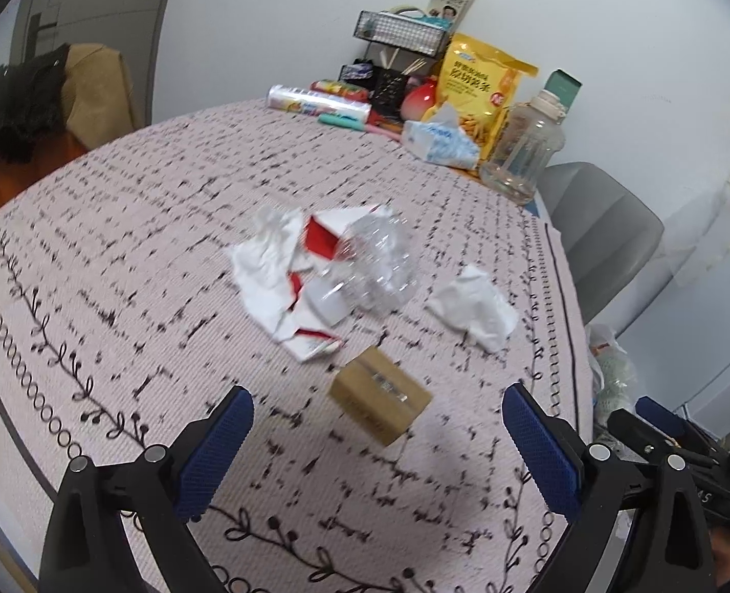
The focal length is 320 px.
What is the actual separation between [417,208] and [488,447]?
0.924 feet

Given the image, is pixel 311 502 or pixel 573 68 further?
pixel 573 68

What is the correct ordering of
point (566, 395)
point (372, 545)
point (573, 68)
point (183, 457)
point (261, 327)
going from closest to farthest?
point (183, 457) < point (372, 545) < point (261, 327) < point (566, 395) < point (573, 68)

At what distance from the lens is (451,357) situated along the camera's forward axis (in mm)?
220

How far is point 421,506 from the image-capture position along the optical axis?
0.140m

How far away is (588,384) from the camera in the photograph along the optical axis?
9.77 inches

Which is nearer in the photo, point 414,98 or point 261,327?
point 261,327

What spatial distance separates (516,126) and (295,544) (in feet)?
2.028

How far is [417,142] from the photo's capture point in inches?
19.82

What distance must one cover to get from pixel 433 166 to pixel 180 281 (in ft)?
1.483

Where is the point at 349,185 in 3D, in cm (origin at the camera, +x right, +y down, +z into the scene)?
(-1.9, -13.1, 35.8)

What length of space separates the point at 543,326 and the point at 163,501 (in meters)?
0.328

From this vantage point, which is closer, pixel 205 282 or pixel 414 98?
pixel 205 282

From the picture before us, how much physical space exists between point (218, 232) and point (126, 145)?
268 mm

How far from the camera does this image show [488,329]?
215 mm

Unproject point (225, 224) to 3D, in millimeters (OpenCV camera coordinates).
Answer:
(-120, -62, 248)

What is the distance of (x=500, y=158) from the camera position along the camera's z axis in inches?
19.81

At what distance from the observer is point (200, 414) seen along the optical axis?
14.1cm

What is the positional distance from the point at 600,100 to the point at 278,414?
3.645 feet

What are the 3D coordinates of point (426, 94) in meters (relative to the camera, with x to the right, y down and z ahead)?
(0.141, -0.475, 0.622)

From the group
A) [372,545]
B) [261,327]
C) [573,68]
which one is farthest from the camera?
[573,68]

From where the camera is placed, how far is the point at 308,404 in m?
0.165

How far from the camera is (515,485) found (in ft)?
0.520
